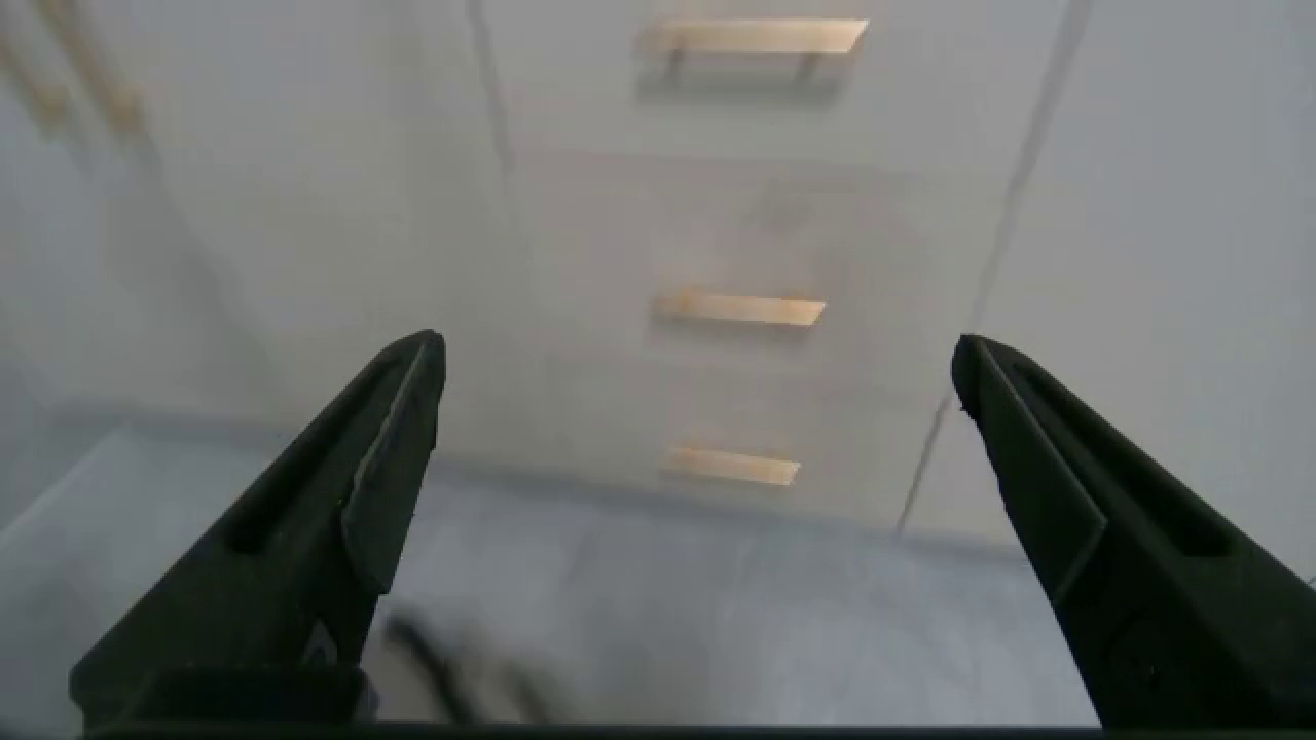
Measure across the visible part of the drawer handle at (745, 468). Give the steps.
Real size ≈ 15.1 cm
Edges: (668, 457), (794, 475)
Size in the image = sqrt((794 - 668)^2 + (475 - 457)^2) = 127 px
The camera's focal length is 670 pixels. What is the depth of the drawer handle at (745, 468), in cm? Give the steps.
Depth = focal length * real size / size in the image = 670 * 15.1 / 127 = 79.7 cm
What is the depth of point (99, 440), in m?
1.055
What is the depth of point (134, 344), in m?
0.885
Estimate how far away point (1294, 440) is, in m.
0.603
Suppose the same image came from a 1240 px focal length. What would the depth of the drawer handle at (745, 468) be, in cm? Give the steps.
Depth = focal length * real size / size in the image = 1240 * 15.1 / 127 = 147.4 cm
